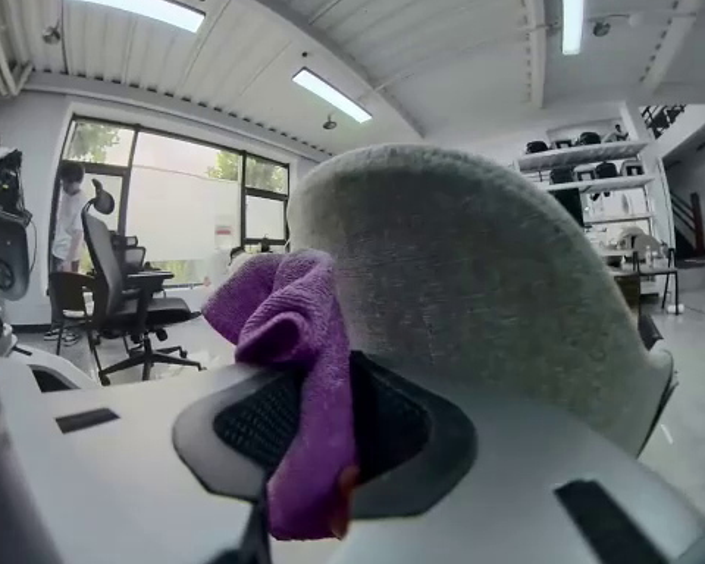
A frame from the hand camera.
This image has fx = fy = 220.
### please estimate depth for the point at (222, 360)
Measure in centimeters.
156.2 centimeters.

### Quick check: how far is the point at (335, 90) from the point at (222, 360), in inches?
112.7 inches.

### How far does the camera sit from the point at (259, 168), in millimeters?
3459 millimeters.

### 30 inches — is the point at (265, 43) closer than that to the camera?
No.

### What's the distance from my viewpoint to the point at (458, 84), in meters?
2.150 meters.

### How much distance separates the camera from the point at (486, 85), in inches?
83.1 inches.

